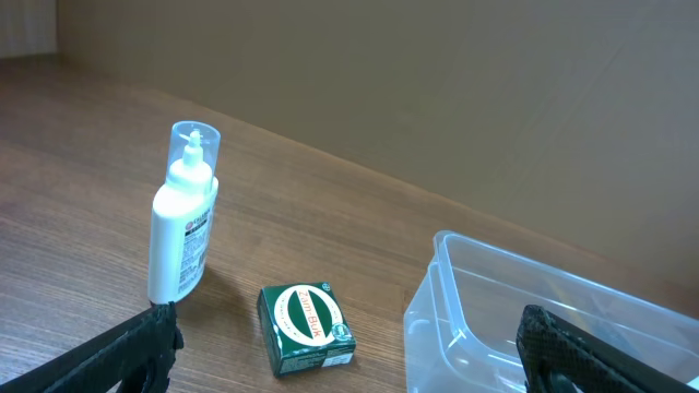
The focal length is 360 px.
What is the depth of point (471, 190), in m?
0.631
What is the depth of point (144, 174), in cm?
39.9
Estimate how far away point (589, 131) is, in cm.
56.0
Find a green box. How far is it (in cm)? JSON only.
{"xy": [307, 329], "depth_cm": 26.5}
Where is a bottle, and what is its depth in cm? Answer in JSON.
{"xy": [184, 223], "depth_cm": 23.2}
